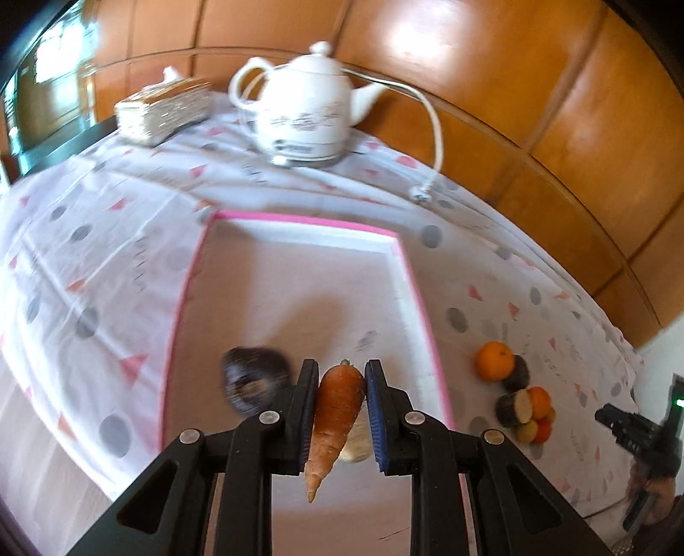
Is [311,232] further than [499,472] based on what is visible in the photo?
Yes

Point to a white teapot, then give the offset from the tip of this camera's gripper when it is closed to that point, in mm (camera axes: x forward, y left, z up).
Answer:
(310,107), offset (149, 39, 287)

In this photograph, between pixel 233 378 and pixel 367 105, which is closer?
pixel 233 378

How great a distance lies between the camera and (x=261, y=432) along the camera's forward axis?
0.07m

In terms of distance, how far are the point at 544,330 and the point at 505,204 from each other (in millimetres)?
249

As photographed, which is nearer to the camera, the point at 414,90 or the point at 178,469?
the point at 178,469

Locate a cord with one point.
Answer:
[434, 124]

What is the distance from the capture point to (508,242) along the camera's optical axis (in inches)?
15.56

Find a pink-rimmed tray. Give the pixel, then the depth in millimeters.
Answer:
(407, 276), 236 millimeters

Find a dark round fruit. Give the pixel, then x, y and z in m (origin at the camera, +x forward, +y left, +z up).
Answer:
(255, 381), at (0.145, 0.051, -0.049)

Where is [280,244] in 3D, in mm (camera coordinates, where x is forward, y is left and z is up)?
(248, 58, 52)

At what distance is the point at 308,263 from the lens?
245 mm

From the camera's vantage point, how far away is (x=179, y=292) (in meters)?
0.20

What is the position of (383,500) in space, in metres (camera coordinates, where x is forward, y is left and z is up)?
(0.143, -0.030, -0.142)

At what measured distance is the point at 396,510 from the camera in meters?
0.14

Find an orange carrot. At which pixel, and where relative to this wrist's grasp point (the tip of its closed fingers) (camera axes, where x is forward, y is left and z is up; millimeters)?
[336, 415], offset (-30, 1, -14)

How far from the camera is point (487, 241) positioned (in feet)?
1.11

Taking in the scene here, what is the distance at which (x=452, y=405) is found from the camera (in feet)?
0.67

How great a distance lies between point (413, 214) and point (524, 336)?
225 millimetres

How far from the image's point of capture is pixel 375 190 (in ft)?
1.05

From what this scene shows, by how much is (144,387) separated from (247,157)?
332 mm

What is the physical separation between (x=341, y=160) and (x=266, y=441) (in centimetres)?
42.7

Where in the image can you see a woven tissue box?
(165, 109)
